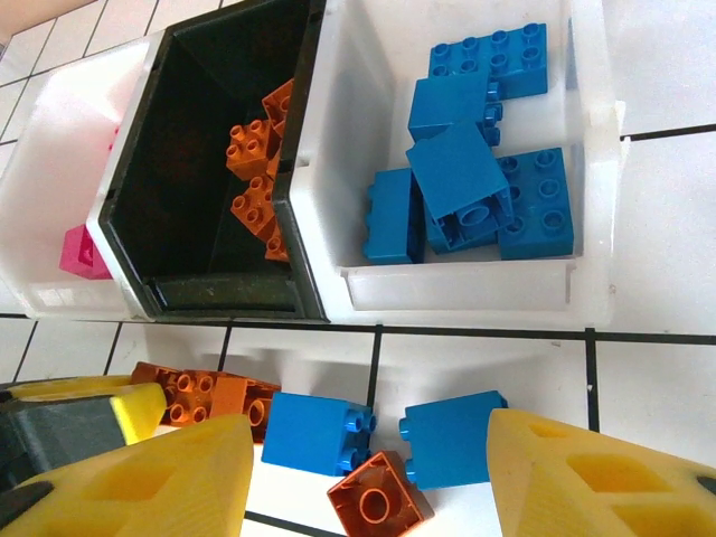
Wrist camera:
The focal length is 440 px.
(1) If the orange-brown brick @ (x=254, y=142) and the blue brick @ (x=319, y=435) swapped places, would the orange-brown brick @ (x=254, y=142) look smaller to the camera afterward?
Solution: no
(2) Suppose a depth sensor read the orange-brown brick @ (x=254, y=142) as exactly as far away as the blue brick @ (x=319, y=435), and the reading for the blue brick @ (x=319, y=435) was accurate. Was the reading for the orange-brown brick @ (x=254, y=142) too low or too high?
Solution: too low
